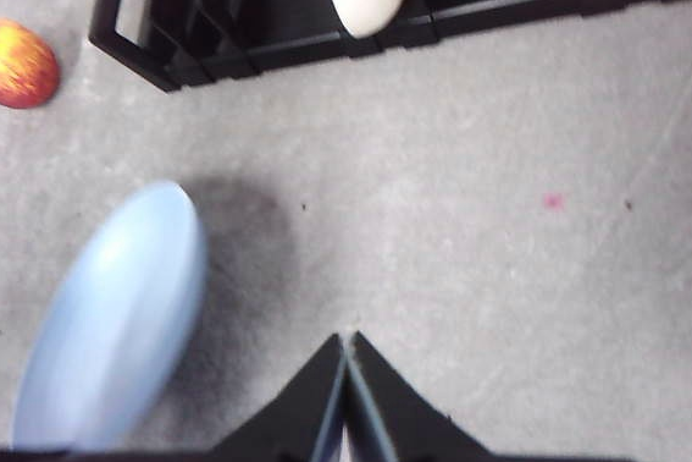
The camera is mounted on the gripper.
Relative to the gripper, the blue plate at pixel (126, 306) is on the left.
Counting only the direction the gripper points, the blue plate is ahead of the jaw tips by 212 millimetres.
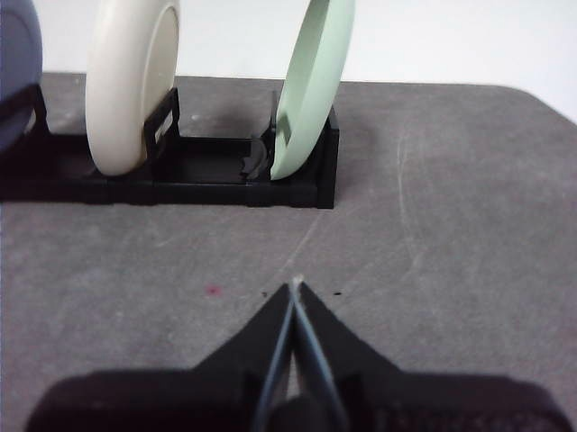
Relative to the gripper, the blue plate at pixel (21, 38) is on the left.
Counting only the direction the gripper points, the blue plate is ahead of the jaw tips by 304 millimetres.
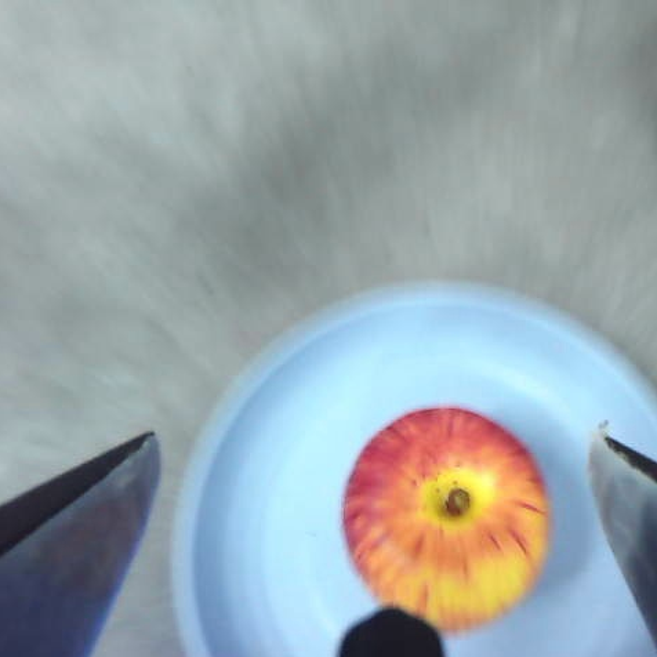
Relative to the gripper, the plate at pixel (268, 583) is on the left.
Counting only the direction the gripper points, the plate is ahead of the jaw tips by 88 millimetres.
